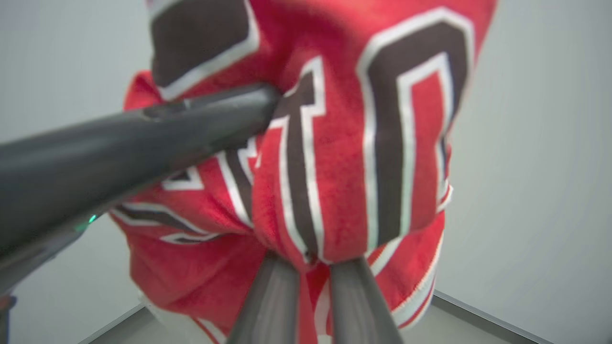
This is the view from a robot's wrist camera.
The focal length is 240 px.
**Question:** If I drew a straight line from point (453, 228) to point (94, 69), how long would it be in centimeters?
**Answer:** That's roughly 88.2 centimeters.

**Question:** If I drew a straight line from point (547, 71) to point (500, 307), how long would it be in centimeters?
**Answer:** That's roughly 51.6 centimeters.

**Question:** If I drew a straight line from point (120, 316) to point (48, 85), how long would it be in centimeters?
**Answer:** That's roughly 54.2 centimeters.

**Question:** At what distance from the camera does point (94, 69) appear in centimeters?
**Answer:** Its depth is about 49.6 centimeters.

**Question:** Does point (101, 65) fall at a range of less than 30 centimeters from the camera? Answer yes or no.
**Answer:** no

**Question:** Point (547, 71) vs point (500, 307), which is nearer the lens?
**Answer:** The closer one is point (547, 71).

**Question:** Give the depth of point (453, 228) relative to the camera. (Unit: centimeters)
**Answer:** It's 54.5 centimeters away.

